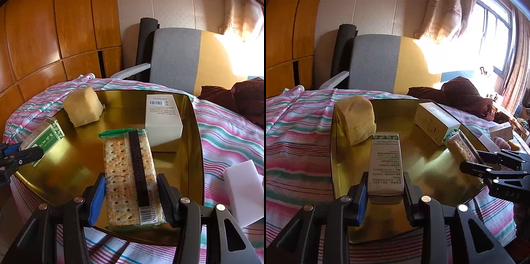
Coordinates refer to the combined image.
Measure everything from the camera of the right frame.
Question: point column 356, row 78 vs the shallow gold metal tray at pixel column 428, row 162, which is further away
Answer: As for point column 356, row 78 and the shallow gold metal tray at pixel column 428, row 162, the farther away is point column 356, row 78.

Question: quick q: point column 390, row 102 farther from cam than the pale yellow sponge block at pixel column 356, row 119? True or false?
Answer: true

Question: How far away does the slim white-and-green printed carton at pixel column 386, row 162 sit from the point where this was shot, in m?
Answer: Relative to the camera, the slim white-and-green printed carton at pixel column 386, row 162 sits at a depth of 0.110 m.

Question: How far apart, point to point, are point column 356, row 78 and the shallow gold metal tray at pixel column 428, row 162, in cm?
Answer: The direct distance between point column 356, row 78 and the shallow gold metal tray at pixel column 428, row 162 works out to 92.6 cm.

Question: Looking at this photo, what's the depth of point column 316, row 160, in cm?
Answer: From the lens, point column 316, row 160 is about 18.3 cm away.

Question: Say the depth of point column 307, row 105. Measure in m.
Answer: The camera is separated from point column 307, row 105 by 0.324 m.

